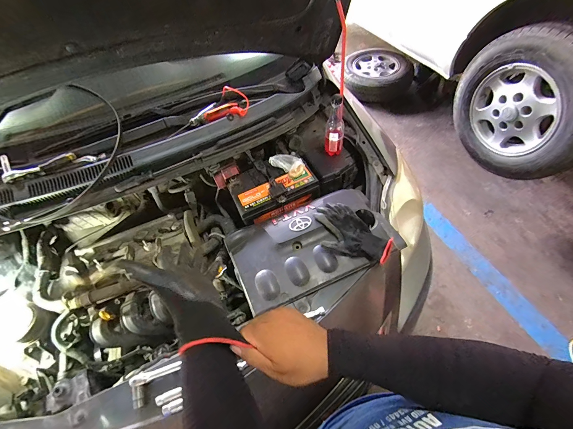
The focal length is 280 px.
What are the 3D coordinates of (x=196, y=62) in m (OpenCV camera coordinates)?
(-0.358, -0.607, 1.115)

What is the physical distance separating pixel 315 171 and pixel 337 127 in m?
0.151

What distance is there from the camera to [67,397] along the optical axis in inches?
23.02

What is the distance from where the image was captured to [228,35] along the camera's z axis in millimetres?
729

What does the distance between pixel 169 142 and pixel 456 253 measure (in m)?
1.466

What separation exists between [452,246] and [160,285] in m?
1.548

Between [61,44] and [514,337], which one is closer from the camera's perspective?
[61,44]

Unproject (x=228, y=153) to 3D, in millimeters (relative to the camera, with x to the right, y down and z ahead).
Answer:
(-172, -180, 823)

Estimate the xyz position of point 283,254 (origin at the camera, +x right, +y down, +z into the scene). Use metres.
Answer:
(-0.007, 0.104, 0.718)

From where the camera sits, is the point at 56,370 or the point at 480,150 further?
the point at 480,150

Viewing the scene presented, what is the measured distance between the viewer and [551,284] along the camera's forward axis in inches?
52.73

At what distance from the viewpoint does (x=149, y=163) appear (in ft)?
2.546

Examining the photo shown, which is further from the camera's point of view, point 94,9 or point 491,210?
point 491,210

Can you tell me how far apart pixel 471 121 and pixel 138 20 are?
56.52 inches

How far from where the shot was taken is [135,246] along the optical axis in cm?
86.4

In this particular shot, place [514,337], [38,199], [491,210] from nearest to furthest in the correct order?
1. [38,199]
2. [514,337]
3. [491,210]

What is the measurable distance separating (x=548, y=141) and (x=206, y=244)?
4.243 ft

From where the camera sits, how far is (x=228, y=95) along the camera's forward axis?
0.833 meters

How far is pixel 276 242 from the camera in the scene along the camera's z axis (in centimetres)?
72.7

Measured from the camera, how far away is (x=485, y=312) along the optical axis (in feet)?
4.239

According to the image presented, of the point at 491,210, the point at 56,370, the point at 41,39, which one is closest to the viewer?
the point at 41,39

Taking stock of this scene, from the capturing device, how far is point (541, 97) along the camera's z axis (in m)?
1.065

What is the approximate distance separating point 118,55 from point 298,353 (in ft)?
2.528
